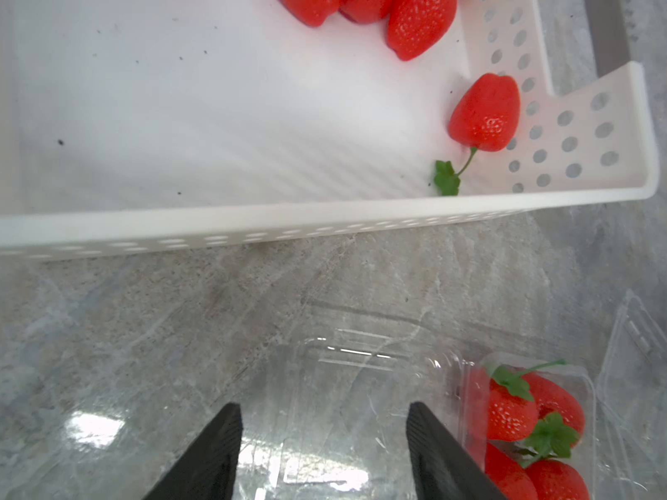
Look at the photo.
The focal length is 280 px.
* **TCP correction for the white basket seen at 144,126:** Left: 3.4 inches, up: 3.1 inches
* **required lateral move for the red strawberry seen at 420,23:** Right
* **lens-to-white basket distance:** 5.3 inches
